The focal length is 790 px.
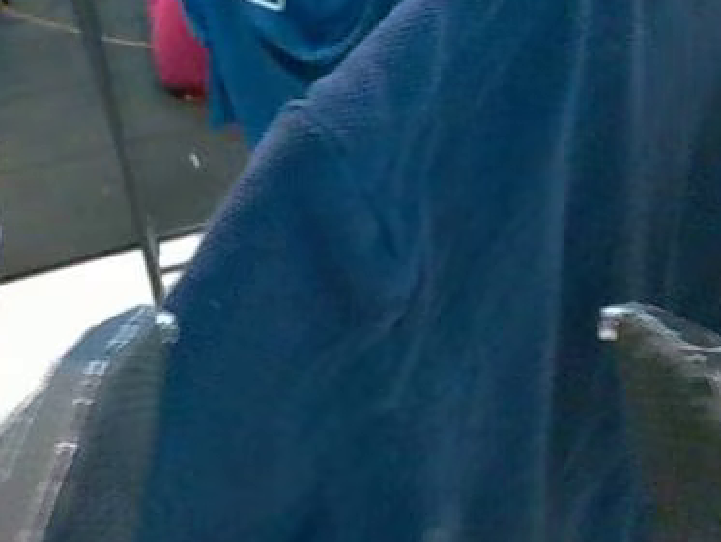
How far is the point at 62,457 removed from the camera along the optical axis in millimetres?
76

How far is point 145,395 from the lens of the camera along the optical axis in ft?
0.310

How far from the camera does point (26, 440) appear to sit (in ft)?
0.259

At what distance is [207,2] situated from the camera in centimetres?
116.2

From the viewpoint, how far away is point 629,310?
111 mm

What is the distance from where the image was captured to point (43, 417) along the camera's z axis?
81mm

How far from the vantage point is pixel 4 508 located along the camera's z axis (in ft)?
0.232

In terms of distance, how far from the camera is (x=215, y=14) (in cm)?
116.3

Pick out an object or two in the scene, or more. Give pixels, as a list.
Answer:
- clothes rack (99, 49)
